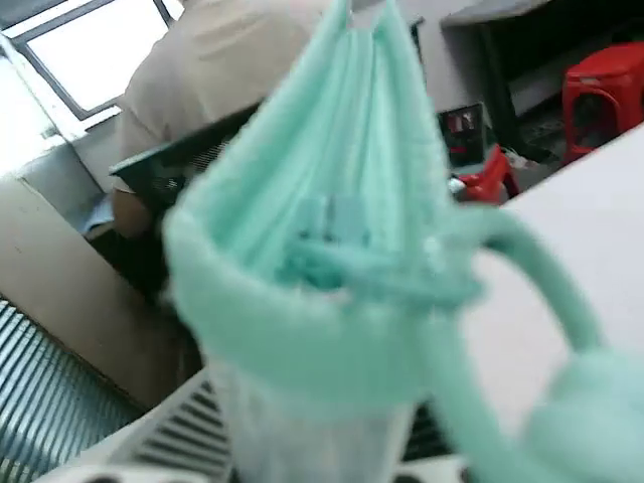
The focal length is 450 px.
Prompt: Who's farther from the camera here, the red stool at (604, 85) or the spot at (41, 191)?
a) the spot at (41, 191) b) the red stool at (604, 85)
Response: b)

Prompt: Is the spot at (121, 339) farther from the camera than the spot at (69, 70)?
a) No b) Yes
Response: a)

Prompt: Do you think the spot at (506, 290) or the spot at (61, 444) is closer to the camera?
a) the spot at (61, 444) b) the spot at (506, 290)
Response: b)

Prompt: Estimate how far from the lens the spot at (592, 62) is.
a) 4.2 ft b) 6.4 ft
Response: b)

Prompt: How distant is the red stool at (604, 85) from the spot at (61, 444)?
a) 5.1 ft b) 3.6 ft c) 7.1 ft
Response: c)

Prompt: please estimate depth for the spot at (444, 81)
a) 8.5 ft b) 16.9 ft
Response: a)

